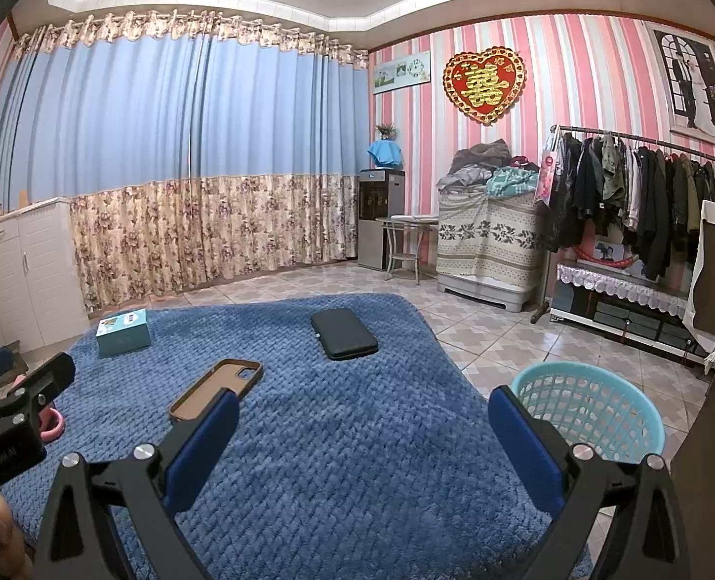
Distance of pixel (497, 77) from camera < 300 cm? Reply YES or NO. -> YES
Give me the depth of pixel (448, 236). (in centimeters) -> 223.5 cm
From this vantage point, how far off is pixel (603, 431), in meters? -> 0.333 m
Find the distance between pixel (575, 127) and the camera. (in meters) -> 1.476 m
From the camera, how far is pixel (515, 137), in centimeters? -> 204.1 cm
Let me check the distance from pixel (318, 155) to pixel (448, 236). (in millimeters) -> 1547 mm
